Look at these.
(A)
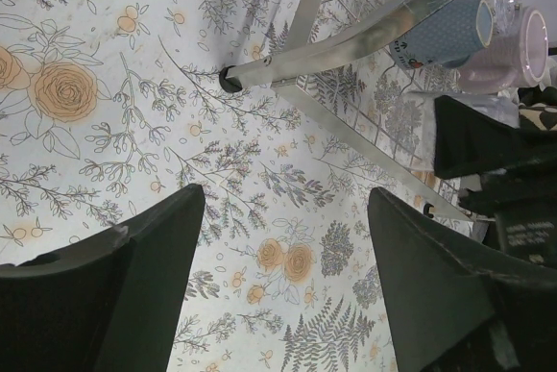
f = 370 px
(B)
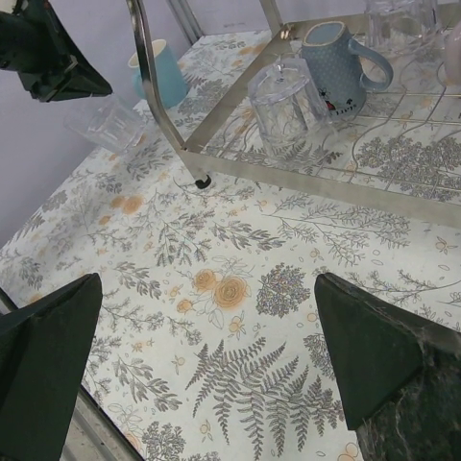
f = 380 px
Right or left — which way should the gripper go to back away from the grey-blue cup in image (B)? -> left
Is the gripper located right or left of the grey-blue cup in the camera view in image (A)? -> left
